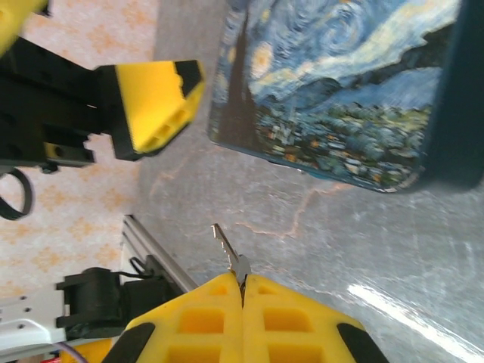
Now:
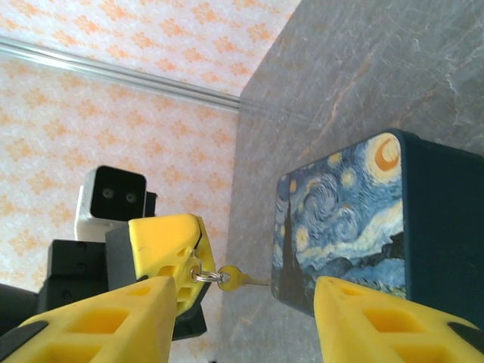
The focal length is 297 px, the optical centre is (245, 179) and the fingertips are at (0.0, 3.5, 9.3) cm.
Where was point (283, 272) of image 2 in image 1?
[227, 109]
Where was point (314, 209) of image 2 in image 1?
[289, 14]
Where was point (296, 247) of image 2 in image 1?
[251, 74]
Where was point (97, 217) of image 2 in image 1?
out of view
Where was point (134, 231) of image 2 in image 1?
out of view
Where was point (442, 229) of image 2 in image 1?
out of view
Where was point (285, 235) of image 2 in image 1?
[235, 60]
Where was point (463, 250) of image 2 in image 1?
out of view
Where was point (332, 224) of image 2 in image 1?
[316, 32]
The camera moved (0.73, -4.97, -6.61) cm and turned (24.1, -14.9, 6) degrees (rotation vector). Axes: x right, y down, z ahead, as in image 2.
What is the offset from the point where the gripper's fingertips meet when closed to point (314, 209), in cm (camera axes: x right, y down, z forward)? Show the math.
Match in image 1: (289, 14)
Lens distortion: small
Corrected for the turn = (289, 14) rotated by (-24.1, 14.9, -6) degrees = (352, 141)
Parallax in y = 141 - 209 = -68 px
Pixels from centre = 141 - 179 = -38 px
Depth = (focal length * move down - pixels from centre * move ahead) / parallax = (297 * (-4.97) - (-38) * (-6.61)) / (-68) = (-1476.09 - 251.18) / (-68) = -1727.27 / (-68) = 25.4 cm
Right of the camera = (x - centre x) * depth / focal length = (314 - 245) * 25.4 / 297 = 5.9 cm
Down from the camera = (y - centre y) * depth / focal length = (209 - 179) * 25.4 / 297 = 2.6 cm
Offset = (right, down, depth) - fingertips = (5.9, 2.6, 25.4) - (0.0, 3.5, 9.3) = (5.9, -0.9, 16.1) cm
Would the fingertips close on that exact spot? no
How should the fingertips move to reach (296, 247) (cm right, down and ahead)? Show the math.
Match in image 1: (251, 74)
Lens distortion: small
Corrected for the turn = (251, 74) rotated by (-24.1, 14.9, -6) degrees = (324, 198)
Parallax in y = 198 - 247 = -49 px
Pixels from centre = 198 - 179 = 19 px
Depth = (focal length * move down - pixels from centre * move ahead) / parallax = (297 * (-4.97) - 19 * (-6.61)) / (-49) = (-1476.09 - (-125.59)) / (-49) = -1350.5 / (-49) = 27.6 cm
Right of the camera = (x - centre x) * depth / focal length = (296 - 245) * 27.6 / 297 = 4.7 cm
Down from the camera = (y - centre y) * depth / focal length = (247 - 179) * 27.6 / 297 = 6.3 cm
Offset = (right, down, depth) - fingertips = (4.7, 6.3, 27.6) - (0.0, 3.5, 9.3) = (4.7, 2.8, 18.3) cm
Would the fingertips close on that exact spot? no
